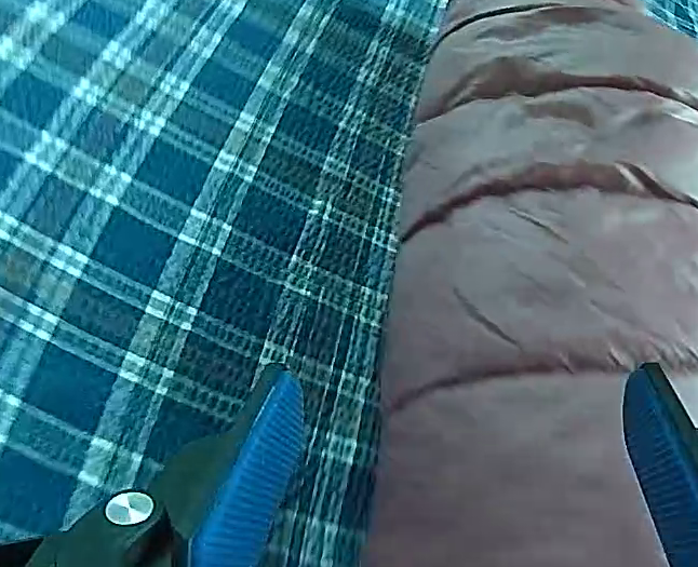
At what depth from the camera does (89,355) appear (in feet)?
0.649

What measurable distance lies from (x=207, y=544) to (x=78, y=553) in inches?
0.65

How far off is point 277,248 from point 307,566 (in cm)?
11.3

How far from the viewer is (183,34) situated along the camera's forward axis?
0.904 ft

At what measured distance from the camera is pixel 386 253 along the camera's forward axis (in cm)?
26.4

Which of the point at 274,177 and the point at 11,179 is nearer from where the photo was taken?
the point at 11,179

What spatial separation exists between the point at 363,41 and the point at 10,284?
21.1cm

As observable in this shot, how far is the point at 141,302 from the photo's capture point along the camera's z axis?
0.214 metres

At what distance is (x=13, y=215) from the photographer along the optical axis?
0.206 meters

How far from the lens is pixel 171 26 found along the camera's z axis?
10.81 inches

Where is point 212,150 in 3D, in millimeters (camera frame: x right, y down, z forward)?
(-54, -50, 254)

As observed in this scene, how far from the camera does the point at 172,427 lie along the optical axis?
0.652ft

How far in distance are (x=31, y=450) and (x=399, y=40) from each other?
266mm

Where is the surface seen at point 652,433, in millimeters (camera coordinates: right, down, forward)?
(49, 26, 101)

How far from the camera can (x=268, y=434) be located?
0.338ft
